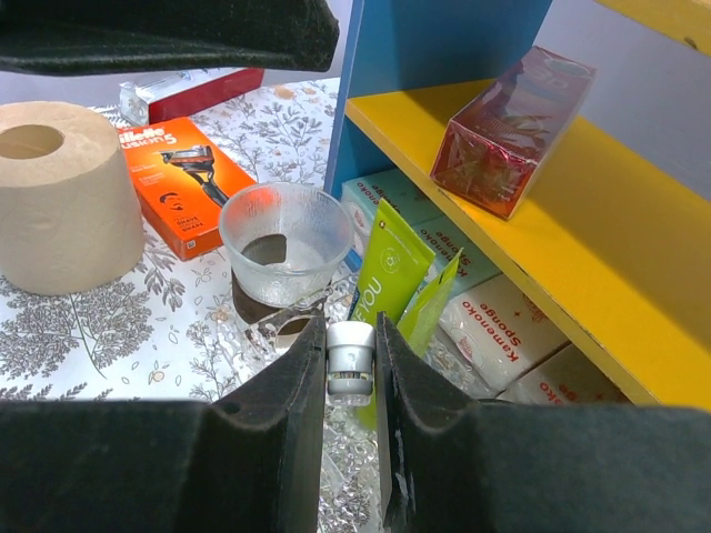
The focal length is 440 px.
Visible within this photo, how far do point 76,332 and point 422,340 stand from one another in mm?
257

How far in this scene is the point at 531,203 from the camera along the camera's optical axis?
0.279 metres

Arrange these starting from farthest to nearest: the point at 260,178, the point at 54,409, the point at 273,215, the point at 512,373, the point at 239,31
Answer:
the point at 260,178 > the point at 273,215 > the point at 512,373 > the point at 239,31 > the point at 54,409

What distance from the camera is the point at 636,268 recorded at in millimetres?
254

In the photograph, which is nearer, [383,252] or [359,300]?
[383,252]

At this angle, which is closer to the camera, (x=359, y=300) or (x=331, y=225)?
(x=359, y=300)

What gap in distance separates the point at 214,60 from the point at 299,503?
96 millimetres

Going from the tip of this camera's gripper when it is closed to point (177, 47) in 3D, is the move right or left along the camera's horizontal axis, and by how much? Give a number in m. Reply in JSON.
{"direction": "left", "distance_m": 0.038}

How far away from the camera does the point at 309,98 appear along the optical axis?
60.8 cm

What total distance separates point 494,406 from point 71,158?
0.330 m

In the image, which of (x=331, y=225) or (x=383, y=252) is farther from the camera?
(x=331, y=225)

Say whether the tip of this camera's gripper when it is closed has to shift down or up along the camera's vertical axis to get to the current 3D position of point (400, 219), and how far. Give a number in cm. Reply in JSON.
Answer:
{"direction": "up", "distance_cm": 4.6}

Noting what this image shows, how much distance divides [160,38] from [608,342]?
0.223 m

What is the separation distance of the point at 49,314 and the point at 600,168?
427mm

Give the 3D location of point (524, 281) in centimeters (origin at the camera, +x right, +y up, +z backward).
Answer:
(9.3, -0.6, -23.9)

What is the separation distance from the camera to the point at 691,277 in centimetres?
25.7

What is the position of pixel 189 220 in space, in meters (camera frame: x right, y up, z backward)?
(-0.145, 0.044, -0.380)

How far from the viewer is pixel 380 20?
0.295 metres

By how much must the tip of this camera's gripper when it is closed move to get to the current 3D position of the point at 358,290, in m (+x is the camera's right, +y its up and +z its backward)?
(0.003, 0.008, -0.114)

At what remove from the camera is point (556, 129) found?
0.871 ft

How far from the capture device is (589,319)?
0.727 feet

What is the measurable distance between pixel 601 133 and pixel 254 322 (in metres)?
0.319

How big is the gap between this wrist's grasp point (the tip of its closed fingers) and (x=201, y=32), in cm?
9.6

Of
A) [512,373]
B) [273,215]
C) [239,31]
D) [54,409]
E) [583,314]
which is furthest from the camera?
[273,215]

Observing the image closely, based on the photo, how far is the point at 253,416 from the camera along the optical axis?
69 mm

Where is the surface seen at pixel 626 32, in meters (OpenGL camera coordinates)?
(0.291, 0.257, -0.465)

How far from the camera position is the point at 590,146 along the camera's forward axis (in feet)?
1.128
